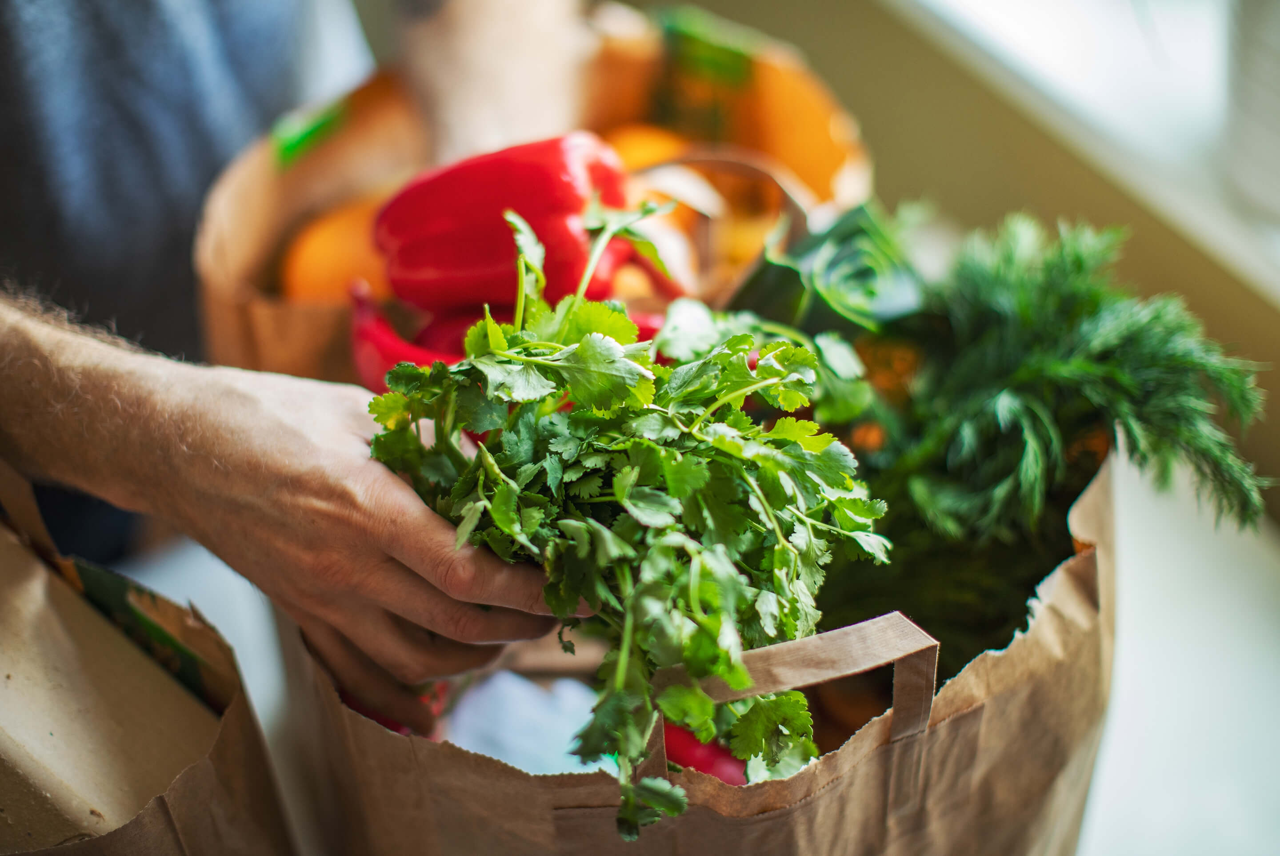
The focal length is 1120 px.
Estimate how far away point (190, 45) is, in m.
0.654
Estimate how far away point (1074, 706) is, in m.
0.439
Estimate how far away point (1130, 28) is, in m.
0.858
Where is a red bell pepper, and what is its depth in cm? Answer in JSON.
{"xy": [474, 228], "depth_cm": 51.3}
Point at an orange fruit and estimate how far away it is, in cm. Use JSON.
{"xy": [336, 255], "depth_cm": 65.3}
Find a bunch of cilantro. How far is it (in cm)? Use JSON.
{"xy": [642, 506], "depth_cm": 34.5}
